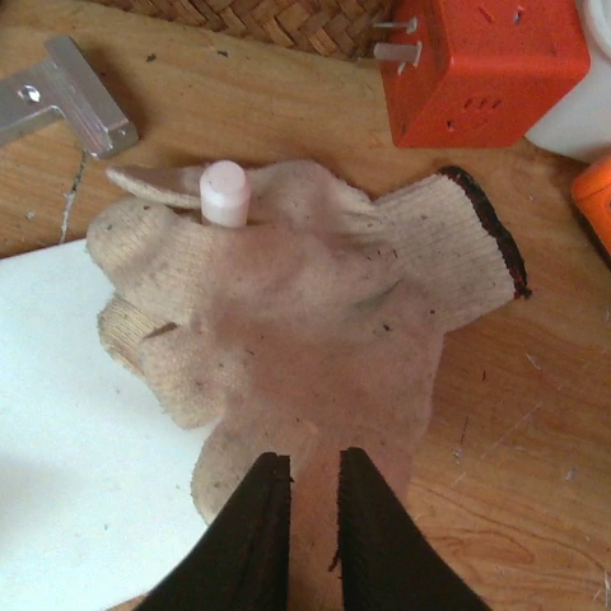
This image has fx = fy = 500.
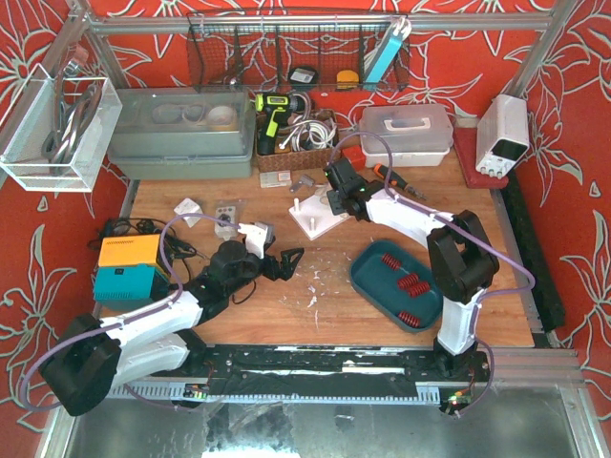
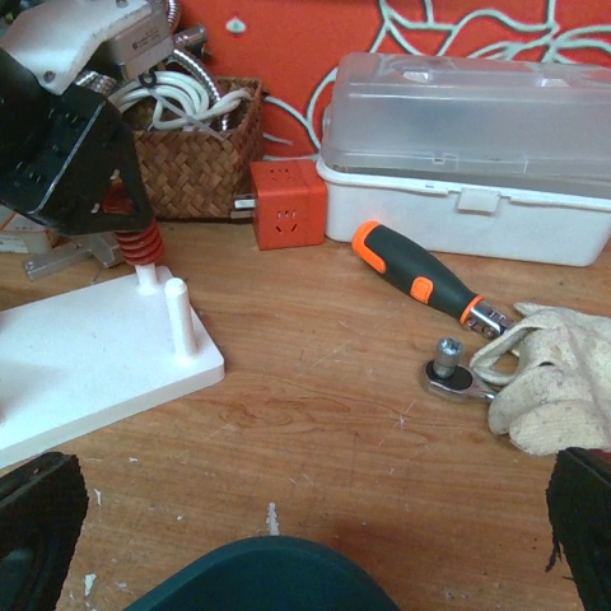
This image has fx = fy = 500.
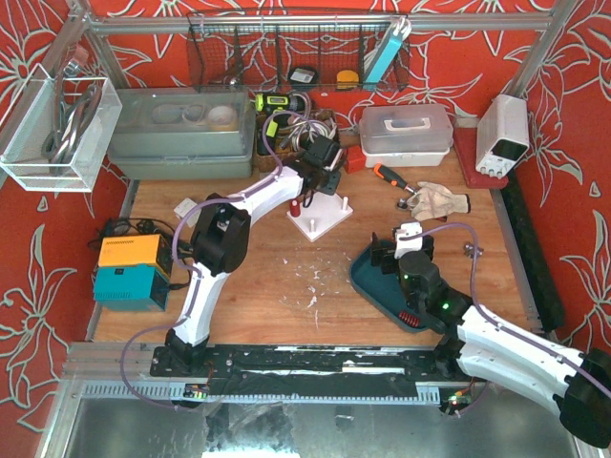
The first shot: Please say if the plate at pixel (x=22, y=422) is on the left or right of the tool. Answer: left
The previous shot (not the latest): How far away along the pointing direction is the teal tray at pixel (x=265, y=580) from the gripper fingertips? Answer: I'd say 0.052m.
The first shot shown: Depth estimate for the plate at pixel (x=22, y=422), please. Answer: Close to 0.159m.
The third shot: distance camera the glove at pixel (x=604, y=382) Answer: It's roughly 0.326m from the lens.
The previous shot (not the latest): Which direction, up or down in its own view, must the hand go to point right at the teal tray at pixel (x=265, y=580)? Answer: Nudge it down.
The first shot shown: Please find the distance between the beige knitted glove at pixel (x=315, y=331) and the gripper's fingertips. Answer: My estimate: 0.078m.
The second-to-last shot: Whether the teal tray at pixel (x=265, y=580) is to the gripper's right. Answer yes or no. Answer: No
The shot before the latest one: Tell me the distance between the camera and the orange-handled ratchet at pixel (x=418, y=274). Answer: The orange-handled ratchet at pixel (x=418, y=274) sits about 0.383m away.
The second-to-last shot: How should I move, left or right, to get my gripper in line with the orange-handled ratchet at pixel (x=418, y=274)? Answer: Pretty sure it's right.
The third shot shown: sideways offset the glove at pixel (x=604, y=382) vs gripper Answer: Roughly 0.190m to the right.
